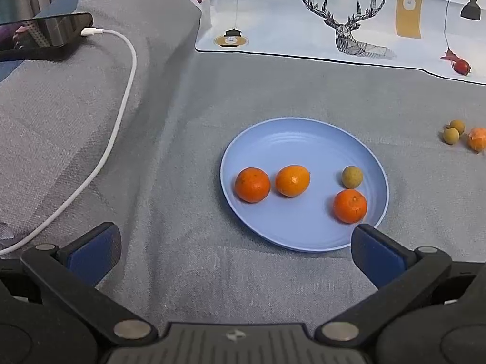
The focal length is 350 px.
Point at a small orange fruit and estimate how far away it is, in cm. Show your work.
Location: (252, 182)
Edge pixels: (239, 172), (264, 197)
Size in pixels = √((264 − 239)² + (197 − 172)²) = 35 px
Actual size ≈ 3.7 cm
Depth = focal length × actual size ÷ size in pixels = 350 × 3.7 ÷ 35 = 37.0 cm
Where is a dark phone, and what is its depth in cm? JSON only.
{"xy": [51, 36], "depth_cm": 29.5}
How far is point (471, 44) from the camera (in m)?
0.659
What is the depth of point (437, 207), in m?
0.381
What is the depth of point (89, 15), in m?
0.324
